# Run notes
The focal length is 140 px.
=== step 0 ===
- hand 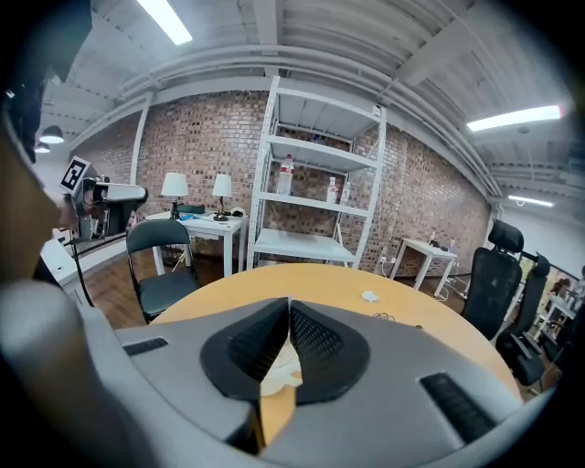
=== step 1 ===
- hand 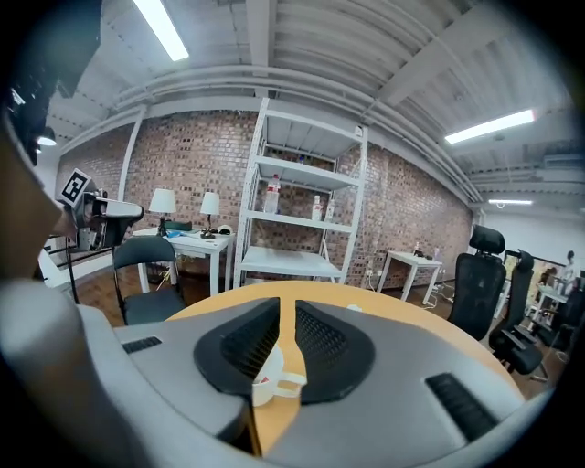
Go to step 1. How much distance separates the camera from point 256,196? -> 5.1 ft.
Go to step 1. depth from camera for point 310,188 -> 5.1 ft.
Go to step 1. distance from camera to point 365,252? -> 6.0 ft.
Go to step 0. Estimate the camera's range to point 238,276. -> 1.4 ft.
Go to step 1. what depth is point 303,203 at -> 5.4 ft.
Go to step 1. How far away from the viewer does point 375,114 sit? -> 4.1 ft.
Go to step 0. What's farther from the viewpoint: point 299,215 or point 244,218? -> Point 299,215.
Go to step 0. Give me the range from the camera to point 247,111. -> 4.2 ft.
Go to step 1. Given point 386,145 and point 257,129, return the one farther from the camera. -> Point 386,145.
